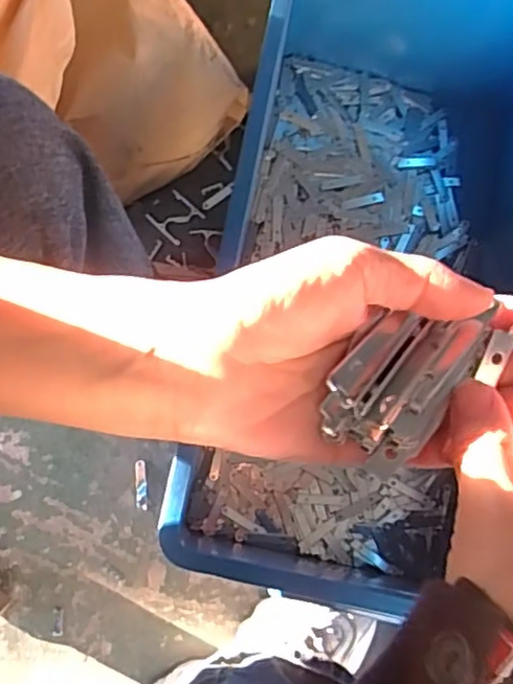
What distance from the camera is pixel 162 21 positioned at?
73.1 cm

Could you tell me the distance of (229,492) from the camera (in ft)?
2.269

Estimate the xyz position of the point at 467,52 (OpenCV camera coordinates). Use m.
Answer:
(0.223, -0.309, 0.773)

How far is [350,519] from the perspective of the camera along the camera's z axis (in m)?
0.690

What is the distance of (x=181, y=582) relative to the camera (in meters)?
0.683

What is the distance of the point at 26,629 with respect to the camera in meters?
0.653

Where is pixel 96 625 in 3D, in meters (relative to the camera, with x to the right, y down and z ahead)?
(-0.167, 0.299, 0.664)

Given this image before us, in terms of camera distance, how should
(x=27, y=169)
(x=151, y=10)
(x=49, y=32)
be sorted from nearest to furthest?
(x=27, y=169) < (x=49, y=32) < (x=151, y=10)

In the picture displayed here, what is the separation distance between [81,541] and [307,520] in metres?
0.241

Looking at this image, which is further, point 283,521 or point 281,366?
point 283,521

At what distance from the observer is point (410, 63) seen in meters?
0.809

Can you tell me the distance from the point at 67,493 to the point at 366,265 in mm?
564

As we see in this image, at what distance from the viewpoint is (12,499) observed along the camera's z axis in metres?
0.683

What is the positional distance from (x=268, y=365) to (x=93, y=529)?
0.543 metres

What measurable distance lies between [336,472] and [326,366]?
48.9cm

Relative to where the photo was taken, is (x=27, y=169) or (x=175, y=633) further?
(x=175, y=633)

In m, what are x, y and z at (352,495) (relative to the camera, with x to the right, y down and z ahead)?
(0.097, 0.161, 0.697)

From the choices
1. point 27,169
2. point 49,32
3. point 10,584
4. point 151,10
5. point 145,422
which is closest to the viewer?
point 145,422

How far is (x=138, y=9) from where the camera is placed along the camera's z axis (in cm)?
71.8

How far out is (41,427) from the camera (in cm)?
70.2

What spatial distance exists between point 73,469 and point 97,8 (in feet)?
1.592

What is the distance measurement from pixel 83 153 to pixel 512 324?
0.710 feet
